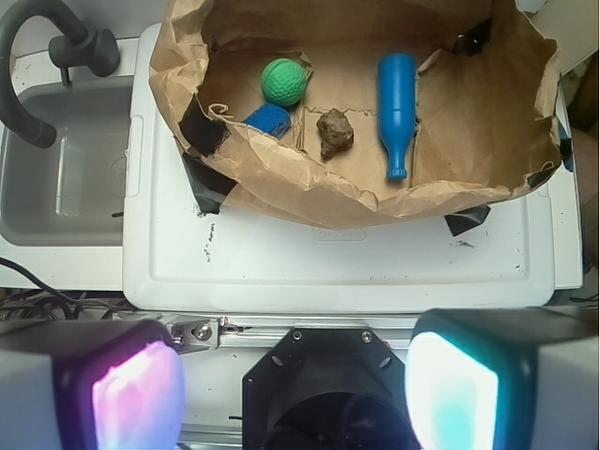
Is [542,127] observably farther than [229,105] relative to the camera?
No

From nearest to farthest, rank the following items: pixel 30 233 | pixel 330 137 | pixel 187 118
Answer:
pixel 187 118 < pixel 330 137 < pixel 30 233

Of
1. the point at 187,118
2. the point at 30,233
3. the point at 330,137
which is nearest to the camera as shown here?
the point at 187,118

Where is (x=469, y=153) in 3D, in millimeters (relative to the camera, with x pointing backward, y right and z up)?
(-280, 172, 71)

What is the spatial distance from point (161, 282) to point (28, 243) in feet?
0.572

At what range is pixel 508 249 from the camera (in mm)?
277

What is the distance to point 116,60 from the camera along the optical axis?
323 mm

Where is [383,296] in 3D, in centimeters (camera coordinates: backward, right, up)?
(-27.7, 8.9, -6.0)

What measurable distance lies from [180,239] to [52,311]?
165 millimetres

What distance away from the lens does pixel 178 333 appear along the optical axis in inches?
10.72

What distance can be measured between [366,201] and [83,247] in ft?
0.946

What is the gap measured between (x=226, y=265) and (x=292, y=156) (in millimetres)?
152

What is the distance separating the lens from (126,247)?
29.0 centimetres

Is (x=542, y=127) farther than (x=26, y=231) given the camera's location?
No

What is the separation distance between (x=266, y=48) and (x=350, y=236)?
20.2cm

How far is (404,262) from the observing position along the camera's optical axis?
10.98 inches

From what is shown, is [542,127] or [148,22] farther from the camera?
[148,22]

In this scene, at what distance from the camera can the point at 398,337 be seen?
27.4cm

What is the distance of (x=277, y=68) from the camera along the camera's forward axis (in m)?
0.259

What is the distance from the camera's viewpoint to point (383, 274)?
27.9 cm

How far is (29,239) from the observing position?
325 mm

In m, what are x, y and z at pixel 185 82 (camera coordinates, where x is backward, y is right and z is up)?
(-0.181, -0.060, 0.088)

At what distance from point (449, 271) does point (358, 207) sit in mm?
153
